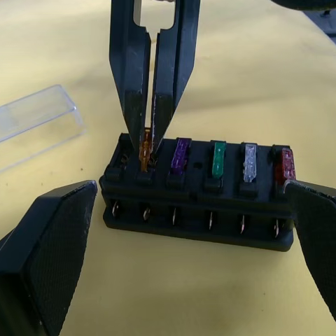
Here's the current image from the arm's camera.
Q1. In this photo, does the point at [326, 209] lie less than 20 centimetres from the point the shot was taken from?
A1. Yes.

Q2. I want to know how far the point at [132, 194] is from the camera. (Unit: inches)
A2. Estimated at 5.5 inches.

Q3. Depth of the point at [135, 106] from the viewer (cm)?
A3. About 12.3 centimetres from the camera.

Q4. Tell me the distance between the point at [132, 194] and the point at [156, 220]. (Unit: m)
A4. My estimate is 0.020 metres.

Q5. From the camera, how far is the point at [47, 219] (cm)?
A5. Close to 6.7 centimetres.

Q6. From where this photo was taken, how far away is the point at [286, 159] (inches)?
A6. The depth is 5.3 inches.

